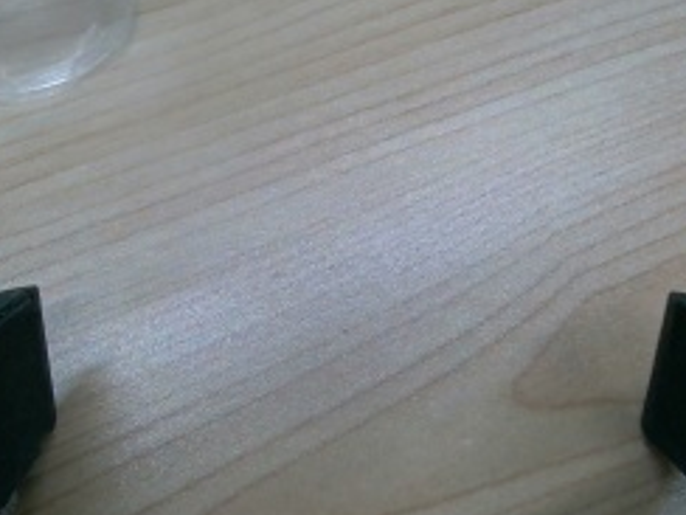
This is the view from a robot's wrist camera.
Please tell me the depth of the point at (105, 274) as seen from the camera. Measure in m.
It's 0.105 metres away.

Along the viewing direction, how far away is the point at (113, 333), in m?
Close to 0.100 metres.

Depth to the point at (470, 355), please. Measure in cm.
10.4 centimetres from the camera.

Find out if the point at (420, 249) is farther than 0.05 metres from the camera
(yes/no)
yes

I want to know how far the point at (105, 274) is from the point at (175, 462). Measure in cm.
Around 3.6 centimetres, point to point.

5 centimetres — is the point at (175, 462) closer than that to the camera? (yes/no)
no

